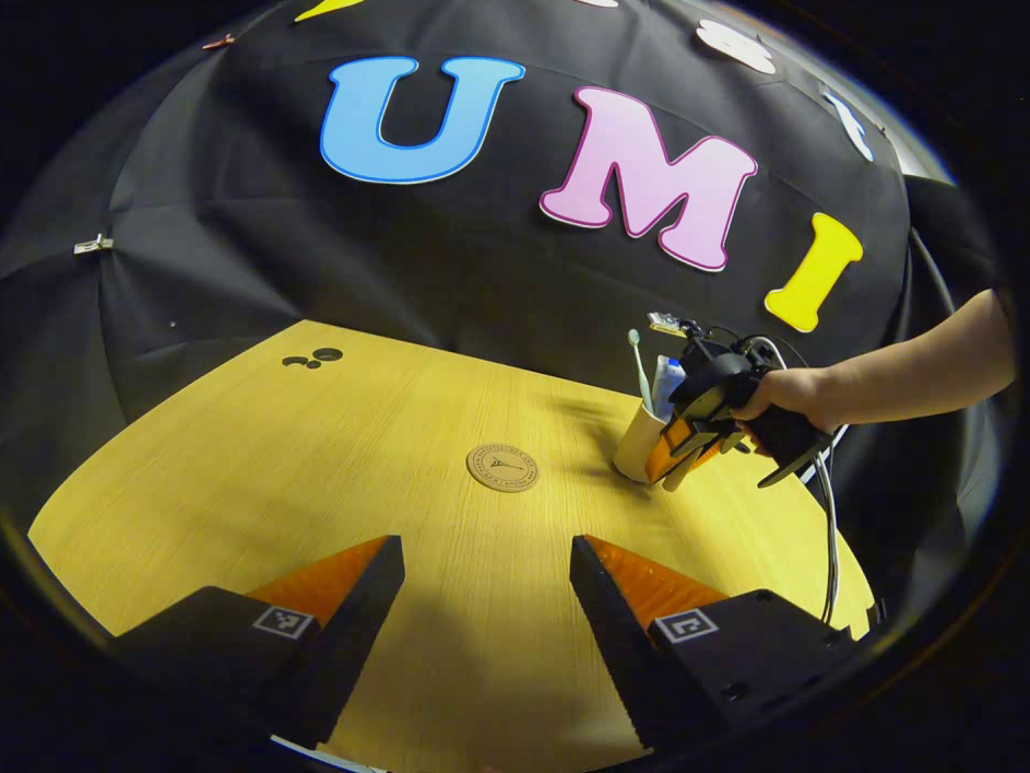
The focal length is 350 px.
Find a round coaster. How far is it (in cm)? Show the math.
Location: (505, 470)
Edge pixels: (468, 456), (536, 479)
Span in pixels = sqrt((536 - 468)^2 + (479 - 456)^2) = 72 px
Physical span ≈ 8.8 cm
Distance from the camera = focal length * physical span / span in pixels = 350 * 8.8 / 72 = 42.8 cm
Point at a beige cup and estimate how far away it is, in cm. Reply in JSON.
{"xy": [646, 426], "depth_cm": 40.2}
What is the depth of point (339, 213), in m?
0.48
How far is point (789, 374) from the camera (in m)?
0.22
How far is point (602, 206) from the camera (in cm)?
46.8
